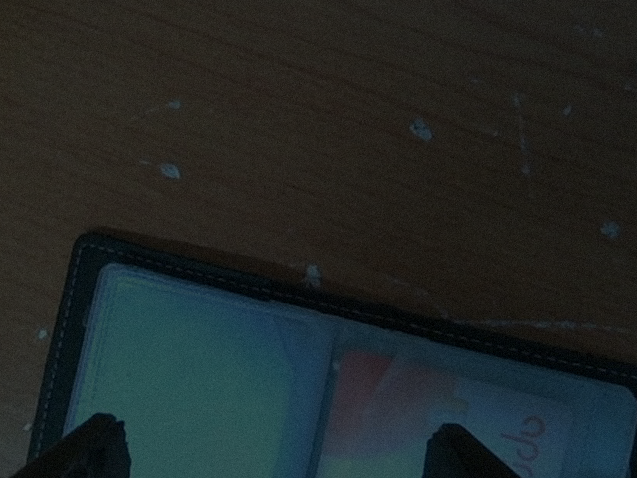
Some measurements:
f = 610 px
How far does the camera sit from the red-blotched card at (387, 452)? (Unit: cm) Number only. 14.8
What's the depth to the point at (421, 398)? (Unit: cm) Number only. 14.7
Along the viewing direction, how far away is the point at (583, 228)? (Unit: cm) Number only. 15.4
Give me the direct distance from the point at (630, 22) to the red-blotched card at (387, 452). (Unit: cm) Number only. 12.1
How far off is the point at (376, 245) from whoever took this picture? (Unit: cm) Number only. 15.9
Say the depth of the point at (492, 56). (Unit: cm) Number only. 15.7
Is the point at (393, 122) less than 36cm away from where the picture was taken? Yes.
